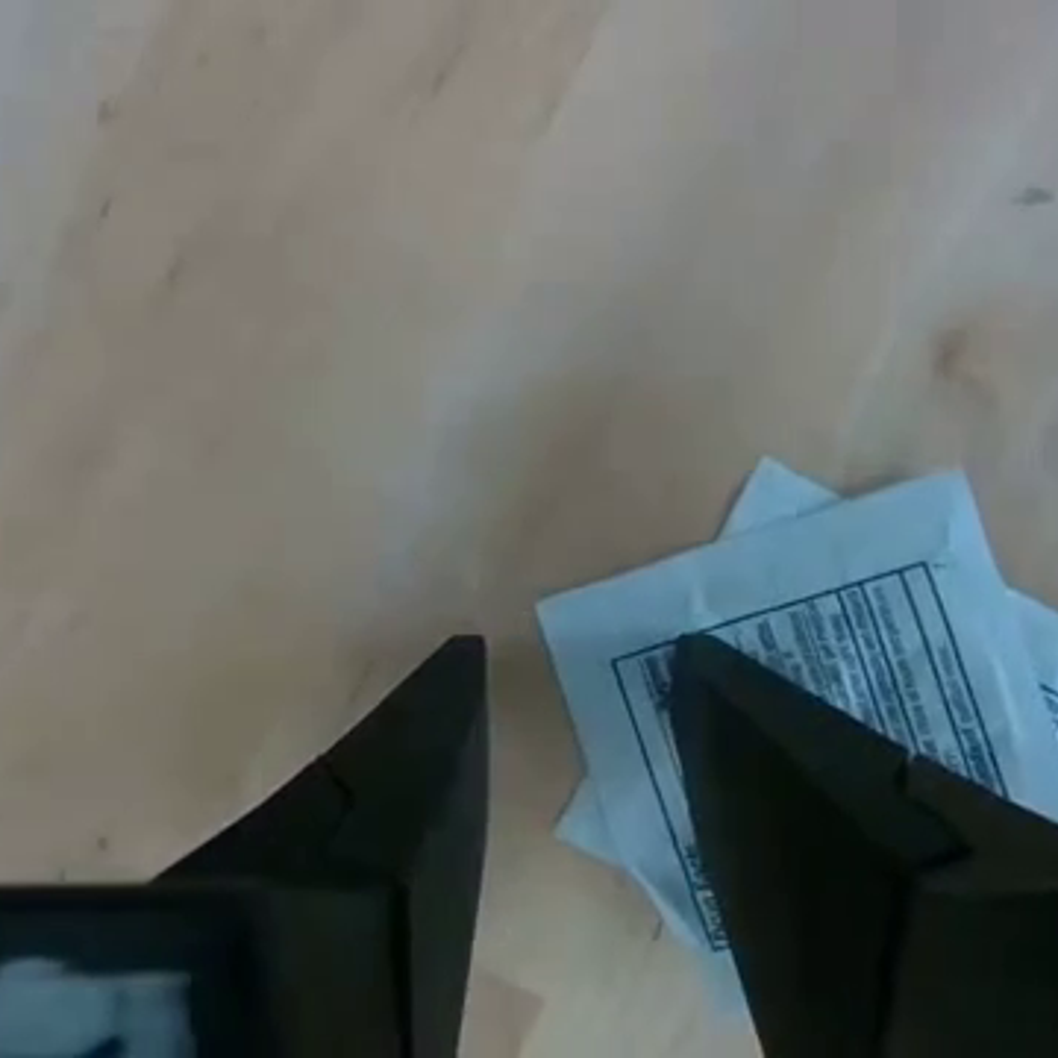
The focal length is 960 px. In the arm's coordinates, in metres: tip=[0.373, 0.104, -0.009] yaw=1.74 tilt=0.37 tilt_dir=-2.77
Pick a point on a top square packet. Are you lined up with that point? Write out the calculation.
Top square packet: pixel (615, 733)
Where the gripper would land: (609, 692)
Gap right in the picture ≈ 0.000 m
Gap up in the picture ≈ -0.004 m
Picture right, in the arm's axes = (cos(yaw), sin(yaw)) = (cos(1.74), sin(1.74)) = (-0.168, 0.986)
Picture up, in the arm's axes = (-sin(yaw), cos(yaw)) = (-0.986, -0.168)
Move = gap right × picture right + gap up × picture up = 0.000 × (-0.168, 0.986) + (-0.004) × (-0.986, -0.168) = (0.004, 0.001) m
Goal = tip + move = (0.373, 0.104) + (0.004, 0.001) = (0.377, 0.105) m
Distance to move = √(0.004² + 0.001²) = 0.004 m
Lined up (within 0.02 m)? 0.004 < 0.02, so yes
